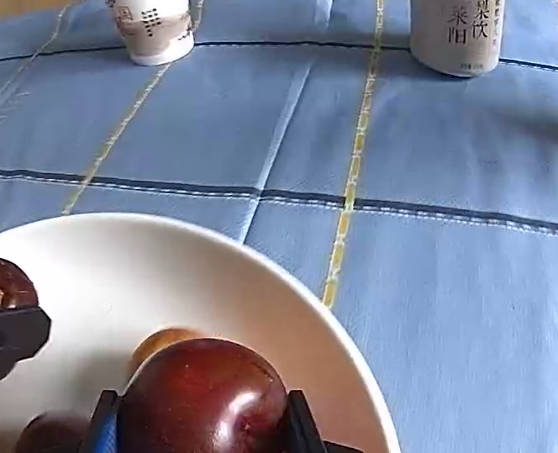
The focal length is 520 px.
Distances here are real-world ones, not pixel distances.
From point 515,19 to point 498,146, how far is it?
0.560ft

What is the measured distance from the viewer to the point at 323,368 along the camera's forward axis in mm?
170

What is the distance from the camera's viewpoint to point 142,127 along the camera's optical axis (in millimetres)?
329

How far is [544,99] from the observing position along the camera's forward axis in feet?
1.018

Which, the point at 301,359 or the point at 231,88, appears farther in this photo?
the point at 231,88

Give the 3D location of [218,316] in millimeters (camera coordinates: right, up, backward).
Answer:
(-23, -35, -200)

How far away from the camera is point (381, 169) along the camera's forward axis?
0.277m

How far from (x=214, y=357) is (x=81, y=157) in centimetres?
24.7

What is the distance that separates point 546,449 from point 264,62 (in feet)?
1.001

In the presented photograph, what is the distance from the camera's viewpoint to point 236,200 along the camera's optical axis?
10.68 inches

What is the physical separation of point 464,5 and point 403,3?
0.120 m

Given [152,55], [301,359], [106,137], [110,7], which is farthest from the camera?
[152,55]

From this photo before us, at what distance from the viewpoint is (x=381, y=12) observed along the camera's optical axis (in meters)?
0.398

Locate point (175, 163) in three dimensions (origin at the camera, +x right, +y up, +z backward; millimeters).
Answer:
(-60, 38, -299)

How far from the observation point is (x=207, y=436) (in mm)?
97

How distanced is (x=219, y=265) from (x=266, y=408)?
10.2 cm

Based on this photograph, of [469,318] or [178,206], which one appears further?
[178,206]

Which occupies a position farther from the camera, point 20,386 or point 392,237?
point 392,237

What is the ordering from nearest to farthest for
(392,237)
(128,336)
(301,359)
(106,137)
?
(301,359) < (128,336) < (392,237) < (106,137)

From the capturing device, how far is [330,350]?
170 millimetres

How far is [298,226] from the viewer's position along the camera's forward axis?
25.5 centimetres

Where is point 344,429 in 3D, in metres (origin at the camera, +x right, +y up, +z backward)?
(0.023, -0.064, -0.157)

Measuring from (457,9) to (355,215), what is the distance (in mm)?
156
